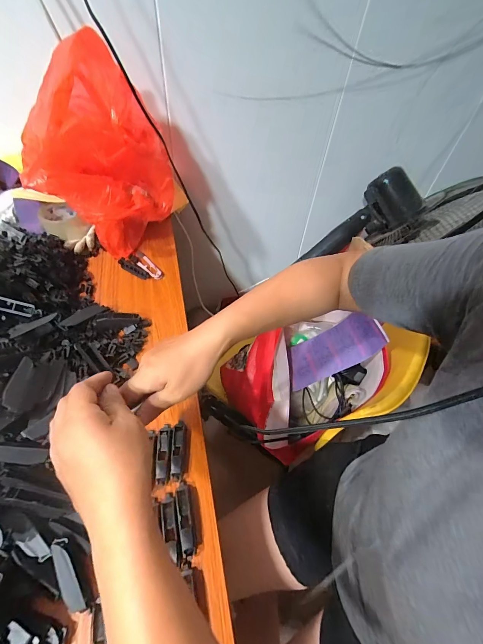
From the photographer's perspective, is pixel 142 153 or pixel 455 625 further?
pixel 142 153

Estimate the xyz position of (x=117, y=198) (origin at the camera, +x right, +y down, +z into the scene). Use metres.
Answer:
(-0.207, -0.206, 0.489)

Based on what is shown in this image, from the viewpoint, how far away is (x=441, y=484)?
0.702ft

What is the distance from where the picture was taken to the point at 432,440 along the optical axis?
23.3 cm

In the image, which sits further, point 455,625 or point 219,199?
point 219,199

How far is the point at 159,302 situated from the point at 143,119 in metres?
0.311

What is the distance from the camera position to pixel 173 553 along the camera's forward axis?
1.048 ft

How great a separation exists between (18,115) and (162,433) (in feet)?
2.267

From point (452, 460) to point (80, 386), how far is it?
29.5 cm

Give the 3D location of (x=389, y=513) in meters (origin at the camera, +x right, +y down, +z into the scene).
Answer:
(0.123, 0.160, 0.245)

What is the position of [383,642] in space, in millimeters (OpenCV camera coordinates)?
(145, 327, 300)

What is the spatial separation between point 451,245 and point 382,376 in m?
0.356

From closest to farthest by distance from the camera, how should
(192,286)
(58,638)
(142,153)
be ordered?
(58,638)
(142,153)
(192,286)

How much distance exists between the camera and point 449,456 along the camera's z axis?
21.7 cm

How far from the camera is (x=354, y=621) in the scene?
13.45 inches

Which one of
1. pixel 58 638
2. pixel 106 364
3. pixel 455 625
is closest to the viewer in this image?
pixel 455 625

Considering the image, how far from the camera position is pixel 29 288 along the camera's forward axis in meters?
0.482

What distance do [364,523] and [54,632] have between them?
324mm

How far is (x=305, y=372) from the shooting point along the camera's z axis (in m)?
0.632

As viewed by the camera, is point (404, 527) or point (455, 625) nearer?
point (455, 625)

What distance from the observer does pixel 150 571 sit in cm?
18.4

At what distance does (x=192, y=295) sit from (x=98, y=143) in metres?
0.602

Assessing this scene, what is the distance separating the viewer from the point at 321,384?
65.0 cm
